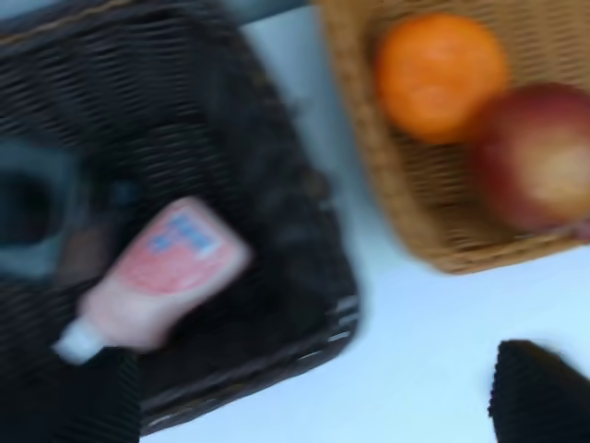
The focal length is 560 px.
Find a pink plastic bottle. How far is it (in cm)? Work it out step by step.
Location: (185, 257)
Edges: (79, 364), (221, 221)
Size in the image = √((221 - 79)² + (364 - 221)²) = 202 px
Actual size ≈ 11.0 cm
Distance from the camera = focal length × actual size / size in the image = 560 × 11.0 / 202 = 30.5 cm
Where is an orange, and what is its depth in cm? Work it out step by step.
Location: (441, 64)
Edges: (394, 122), (478, 23)
Size in the image = √((478 - 394)² + (122 - 23)²) = 130 px
Actual size ≈ 7.3 cm
Distance from the camera = focal length × actual size / size in the image = 560 × 7.3 / 130 = 31.4 cm
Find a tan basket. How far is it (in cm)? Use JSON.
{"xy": [429, 200], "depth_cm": 35.7}
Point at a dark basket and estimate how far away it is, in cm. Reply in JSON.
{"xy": [150, 87], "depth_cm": 31.9}
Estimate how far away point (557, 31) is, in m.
0.37
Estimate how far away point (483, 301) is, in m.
0.37
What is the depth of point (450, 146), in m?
0.36
